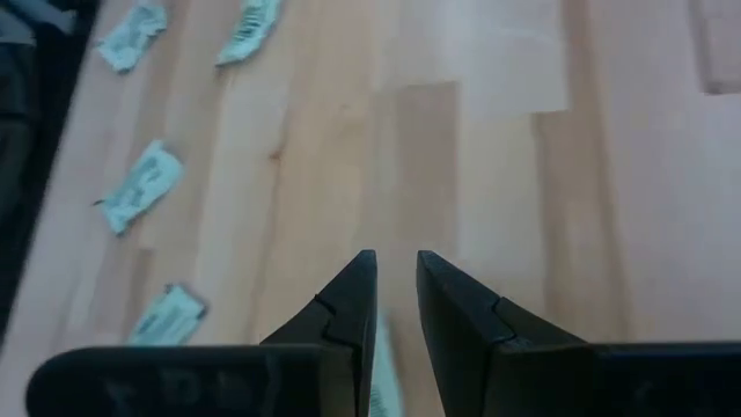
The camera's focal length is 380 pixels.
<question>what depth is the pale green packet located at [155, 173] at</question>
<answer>Approximately 21.2 cm</answer>
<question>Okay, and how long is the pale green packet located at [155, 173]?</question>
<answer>Approximately 5.3 cm</answer>
